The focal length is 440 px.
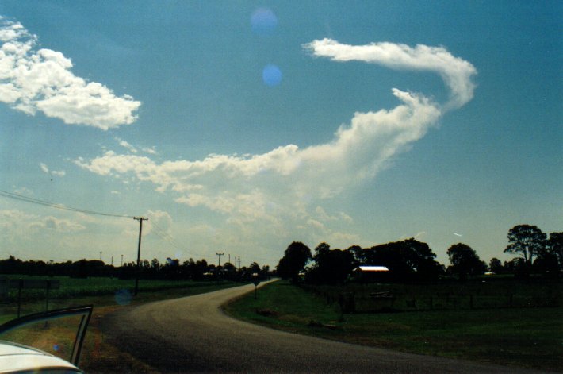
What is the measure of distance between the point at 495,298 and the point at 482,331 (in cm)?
2611

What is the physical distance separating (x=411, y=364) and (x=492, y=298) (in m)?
37.5

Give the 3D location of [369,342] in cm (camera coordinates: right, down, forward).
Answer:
(337, 599, 1689)

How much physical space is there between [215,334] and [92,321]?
8.92 m

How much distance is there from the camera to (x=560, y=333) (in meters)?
18.8

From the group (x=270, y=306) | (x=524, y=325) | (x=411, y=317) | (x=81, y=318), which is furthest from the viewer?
(x=270, y=306)

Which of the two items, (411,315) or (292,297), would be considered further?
(292,297)

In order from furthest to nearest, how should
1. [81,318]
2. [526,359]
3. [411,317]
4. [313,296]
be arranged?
[313,296]
[411,317]
[526,359]
[81,318]

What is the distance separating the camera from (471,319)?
84.7ft

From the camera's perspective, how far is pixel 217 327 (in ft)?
70.2

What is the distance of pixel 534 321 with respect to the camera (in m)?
23.9

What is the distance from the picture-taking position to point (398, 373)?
1074cm

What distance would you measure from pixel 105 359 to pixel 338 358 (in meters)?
6.71

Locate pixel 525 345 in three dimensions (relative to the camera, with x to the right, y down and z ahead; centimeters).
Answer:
(880, 572, 1582)

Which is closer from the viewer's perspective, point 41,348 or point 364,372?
point 364,372

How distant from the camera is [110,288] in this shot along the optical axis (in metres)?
61.5

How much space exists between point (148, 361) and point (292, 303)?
3136cm

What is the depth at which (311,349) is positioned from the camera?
47.9 feet

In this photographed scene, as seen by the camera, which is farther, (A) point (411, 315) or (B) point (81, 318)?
(A) point (411, 315)

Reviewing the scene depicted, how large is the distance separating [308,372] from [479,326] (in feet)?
49.1

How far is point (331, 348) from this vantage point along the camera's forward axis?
14.9 m

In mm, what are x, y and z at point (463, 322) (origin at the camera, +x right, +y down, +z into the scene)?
(10083, 7513, 24297)

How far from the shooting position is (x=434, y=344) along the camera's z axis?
16.5 m
